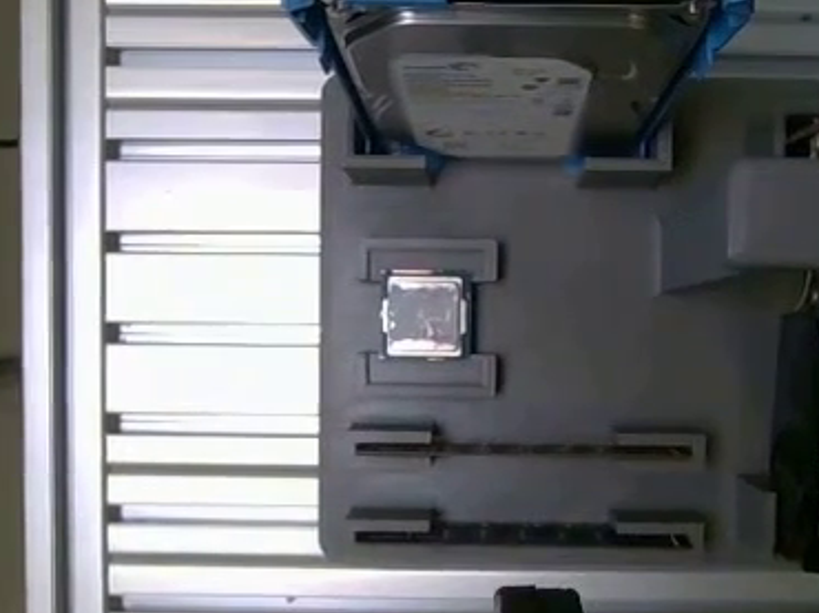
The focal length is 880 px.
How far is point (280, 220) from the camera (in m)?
0.38
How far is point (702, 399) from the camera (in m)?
0.37
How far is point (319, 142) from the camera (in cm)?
36.9
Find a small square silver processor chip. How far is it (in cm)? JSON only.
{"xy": [423, 302], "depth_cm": 35.8}
